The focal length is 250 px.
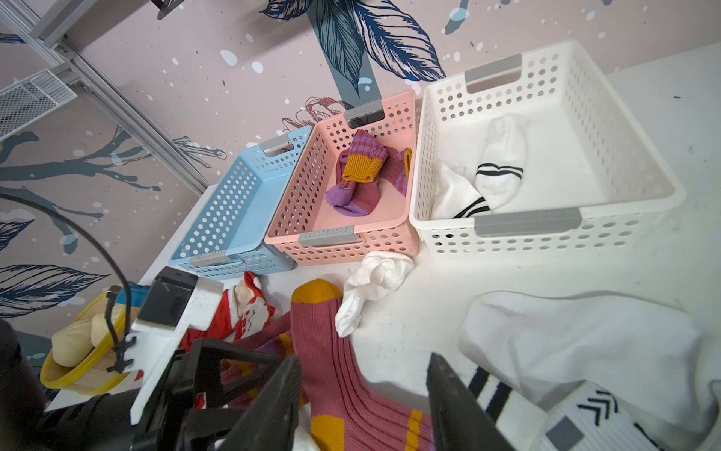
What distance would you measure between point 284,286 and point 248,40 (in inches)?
18.34

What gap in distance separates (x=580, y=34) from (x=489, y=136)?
22.8cm

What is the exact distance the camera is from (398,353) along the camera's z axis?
27.8cm

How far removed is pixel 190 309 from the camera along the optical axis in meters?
0.185

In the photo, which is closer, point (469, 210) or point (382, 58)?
point (469, 210)

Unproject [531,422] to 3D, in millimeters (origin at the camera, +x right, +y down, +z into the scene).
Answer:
(123, 134, 182)

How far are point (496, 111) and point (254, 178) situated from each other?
1.765 ft

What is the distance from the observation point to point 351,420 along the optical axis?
0.243 meters

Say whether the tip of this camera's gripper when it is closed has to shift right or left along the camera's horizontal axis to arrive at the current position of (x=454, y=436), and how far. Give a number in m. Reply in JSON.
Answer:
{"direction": "right", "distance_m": 0.024}

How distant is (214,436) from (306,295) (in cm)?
15.3

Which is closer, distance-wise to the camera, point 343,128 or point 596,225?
point 596,225

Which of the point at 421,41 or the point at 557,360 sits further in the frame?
the point at 421,41

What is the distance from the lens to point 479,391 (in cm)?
21.1

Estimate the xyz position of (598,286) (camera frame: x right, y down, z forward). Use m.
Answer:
(0.226, 0.056, 0.241)

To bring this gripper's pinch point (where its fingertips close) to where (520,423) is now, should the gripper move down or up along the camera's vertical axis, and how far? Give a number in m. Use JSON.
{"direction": "down", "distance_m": 0.087}

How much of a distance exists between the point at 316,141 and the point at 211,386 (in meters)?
0.408

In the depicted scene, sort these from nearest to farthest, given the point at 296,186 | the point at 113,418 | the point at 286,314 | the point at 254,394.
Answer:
the point at 113,418, the point at 254,394, the point at 286,314, the point at 296,186

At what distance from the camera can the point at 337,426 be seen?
0.246 metres

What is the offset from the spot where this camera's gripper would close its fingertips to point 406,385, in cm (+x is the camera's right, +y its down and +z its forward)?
(4.5, 10.4, 16.2)

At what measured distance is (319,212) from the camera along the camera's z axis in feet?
1.570

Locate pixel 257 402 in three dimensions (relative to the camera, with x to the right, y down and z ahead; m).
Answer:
(-0.029, 0.047, 0.071)

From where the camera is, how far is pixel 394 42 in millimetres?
472

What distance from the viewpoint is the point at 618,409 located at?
182 millimetres

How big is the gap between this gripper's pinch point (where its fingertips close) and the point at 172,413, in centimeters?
18.3

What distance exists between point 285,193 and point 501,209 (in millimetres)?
315

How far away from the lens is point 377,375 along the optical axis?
273mm

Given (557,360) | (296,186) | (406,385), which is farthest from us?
(296,186)
